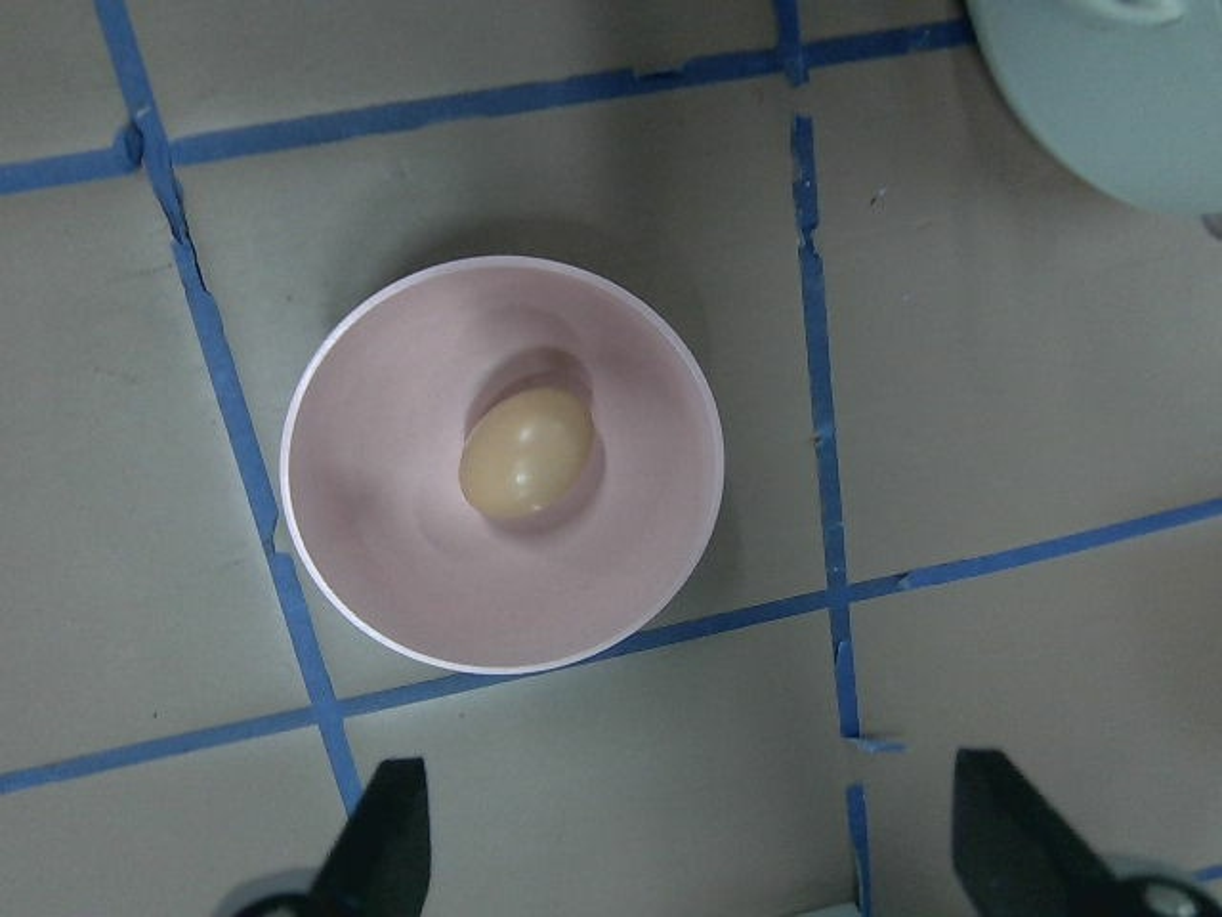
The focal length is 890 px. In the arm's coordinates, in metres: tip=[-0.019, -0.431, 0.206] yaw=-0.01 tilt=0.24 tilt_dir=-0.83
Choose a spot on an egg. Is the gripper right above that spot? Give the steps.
Egg: pixel (527, 447)
Spot straight below the gripper: (570, 478)
Offset right in the picture ≈ -0.016 m
Offset up in the picture ≈ 0.015 m
Picture right, in the arm's axes = (cos(yaw), sin(yaw)) = (cos(-0.01), sin(-0.01)) = (1.000, -0.010)
Picture up, in the arm's axes = (-sin(yaw), cos(yaw)) = (0.010, 1.000)
Move = offset right × picture right + offset up × picture up = -0.016 × (1.000, -0.010) + 0.015 × (0.010, 1.000) = (-0.016, 0.015) m
Target = tip + move = (-0.019, -0.431) + (-0.016, 0.015) = (-0.035, -0.416) m
Length of the move = √((-0.016)² + 0.015²) = 0.022 m
Lined up (within 0.02 m)? 0.022 ≥ 0.02, so no
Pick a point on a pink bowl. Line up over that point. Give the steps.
Pink bowl: pixel (468, 593)
Spot straight below the gripper: (570, 478)
Offset right in the picture ≈ -0.042 m
Offset up in the picture ≈ -0.047 m
Picture right, in the arm's axes = (cos(yaw), sin(yaw)) = (cos(-0.01), sin(-0.01)) = (1.000, -0.010)
Picture up, in the arm's axes = (-sin(yaw), cos(yaw)) = (0.010, 1.000)
Move = offset right × picture right + offset up × picture up = -0.042 × (1.000, -0.010) + (-0.047) × (0.010, 1.000) = (-0.042, -0.047) m
Target = tip + move = (-0.019, -0.431) + (-0.042, -0.047) = (-0.061, -0.478) m
Length of the move = √((-0.042)² + (-0.047)²) = 0.063 m
Lined up before moving (within 0.02 m)? 0.063 ≥ 0.02, so no
